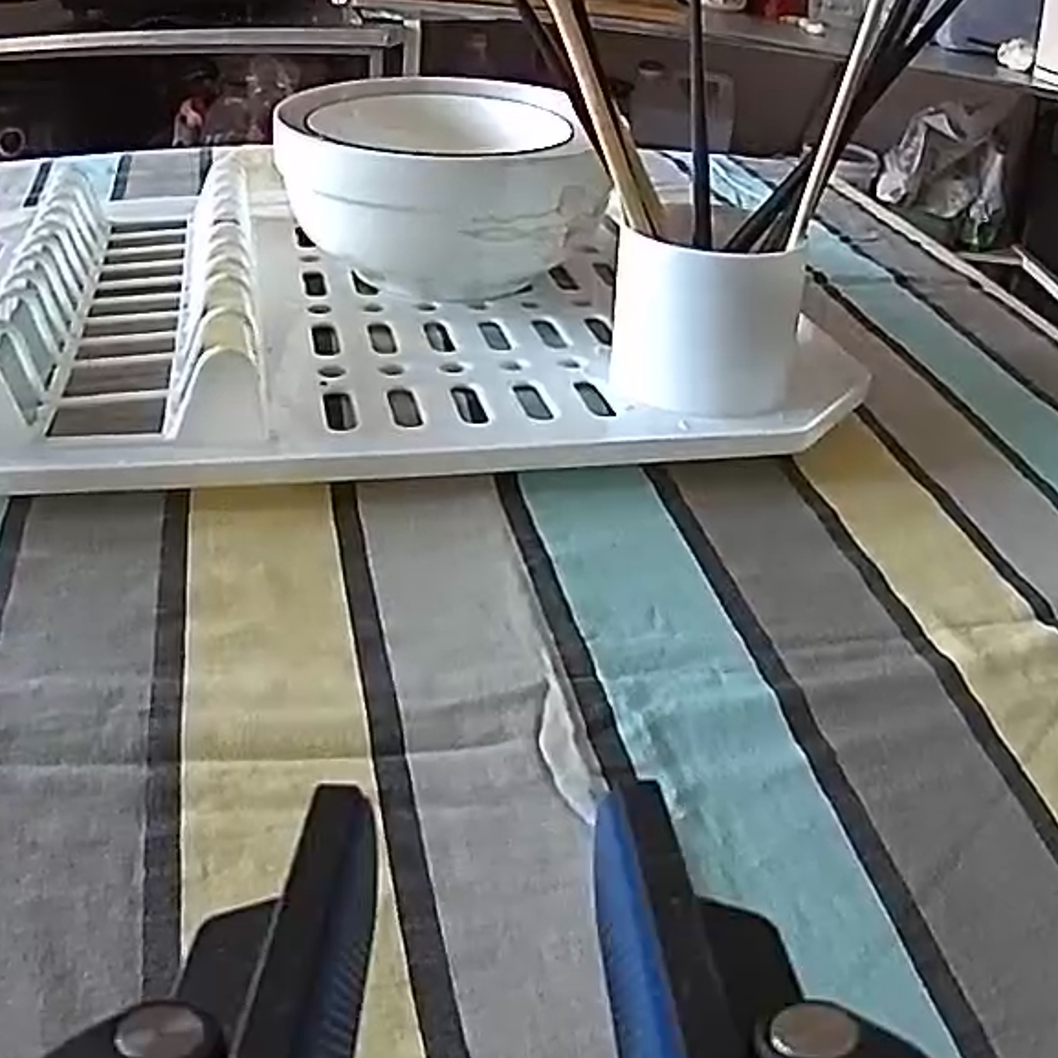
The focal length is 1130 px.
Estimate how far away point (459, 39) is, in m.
1.55
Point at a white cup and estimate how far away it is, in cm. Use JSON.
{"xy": [703, 319], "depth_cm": 37.2}
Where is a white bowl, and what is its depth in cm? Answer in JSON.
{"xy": [450, 187], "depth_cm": 41.7}
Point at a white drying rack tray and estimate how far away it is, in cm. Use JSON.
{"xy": [83, 336], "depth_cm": 43.5}
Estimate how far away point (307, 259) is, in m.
0.52
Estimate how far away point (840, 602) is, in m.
0.32
